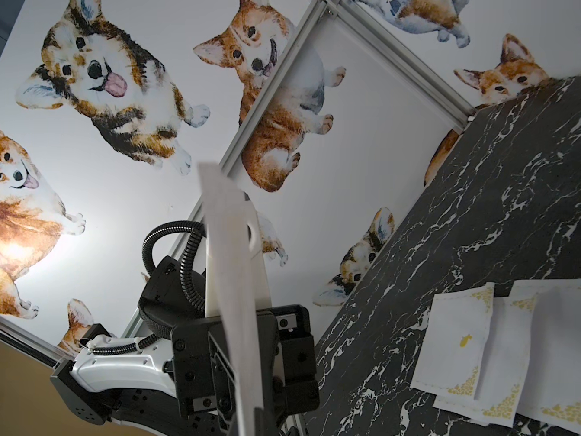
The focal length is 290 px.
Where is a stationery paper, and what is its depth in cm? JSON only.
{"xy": [448, 364], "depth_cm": 37.3}
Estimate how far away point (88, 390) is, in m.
0.40
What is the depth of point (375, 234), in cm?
74.2
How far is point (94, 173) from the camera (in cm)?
70.2
